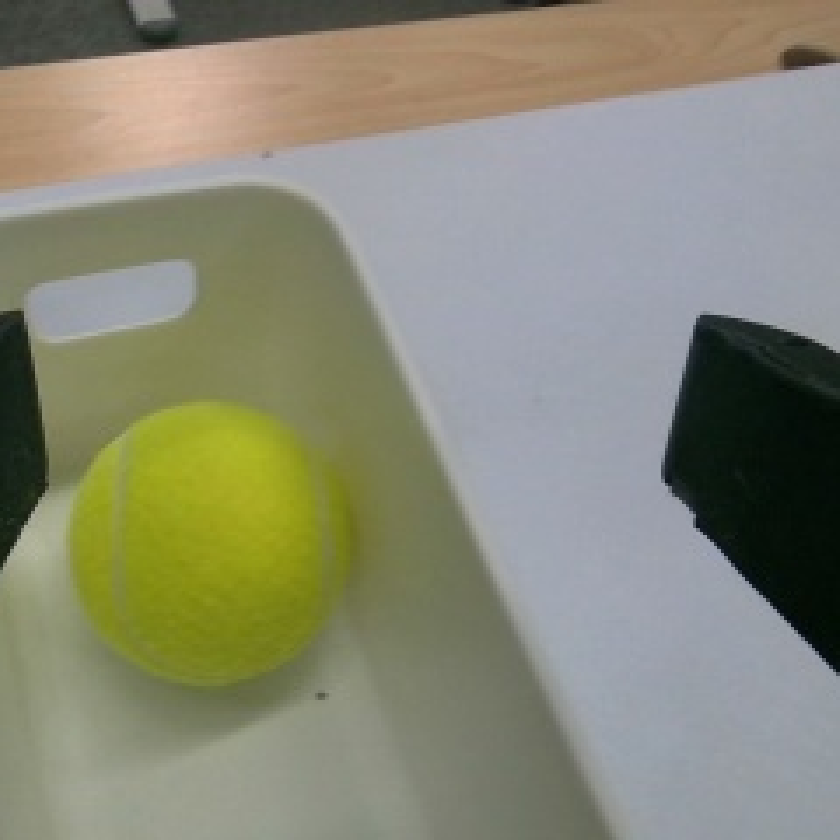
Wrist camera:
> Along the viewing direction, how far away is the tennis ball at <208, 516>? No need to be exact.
7in
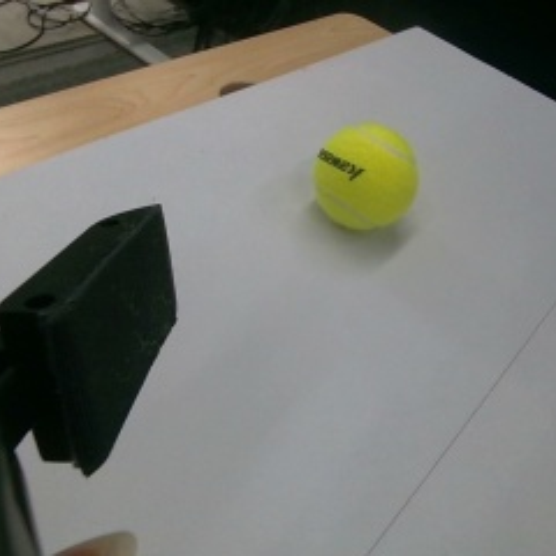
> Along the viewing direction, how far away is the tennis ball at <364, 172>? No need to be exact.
11in
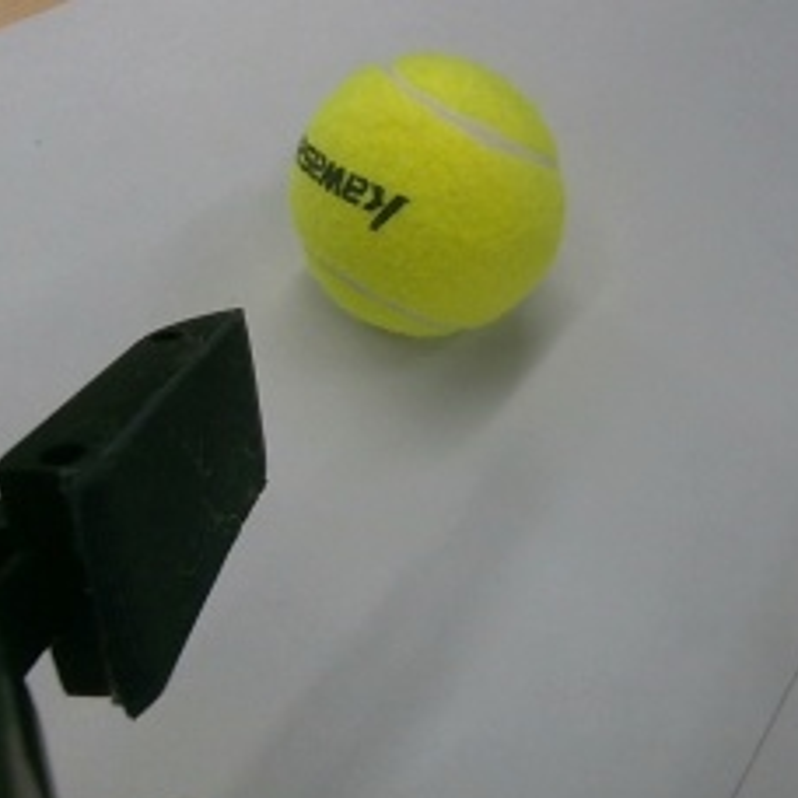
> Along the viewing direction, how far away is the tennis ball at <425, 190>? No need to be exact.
6in
